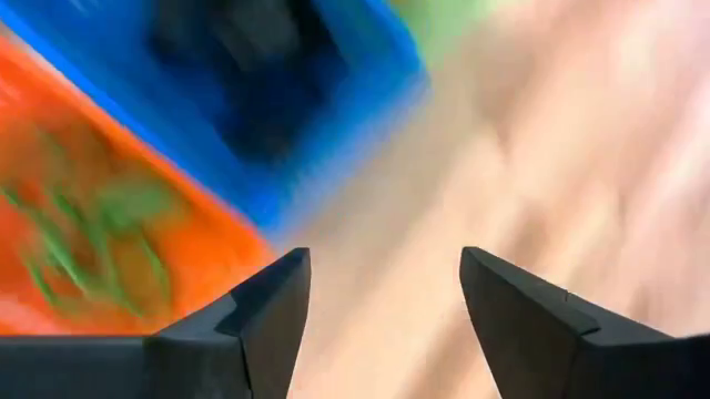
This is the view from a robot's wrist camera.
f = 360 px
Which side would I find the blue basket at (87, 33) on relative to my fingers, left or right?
left

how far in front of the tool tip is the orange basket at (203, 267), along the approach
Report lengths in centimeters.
roughly 7.5 cm

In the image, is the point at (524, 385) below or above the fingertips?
below

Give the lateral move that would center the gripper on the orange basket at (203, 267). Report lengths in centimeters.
9.5 cm to the left

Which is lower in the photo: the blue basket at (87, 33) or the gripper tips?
the gripper tips

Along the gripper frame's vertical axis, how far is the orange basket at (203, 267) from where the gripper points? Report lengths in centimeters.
4.5 cm down

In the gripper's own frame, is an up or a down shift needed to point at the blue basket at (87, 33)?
up

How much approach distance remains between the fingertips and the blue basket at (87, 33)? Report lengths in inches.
roughly 3.7 in

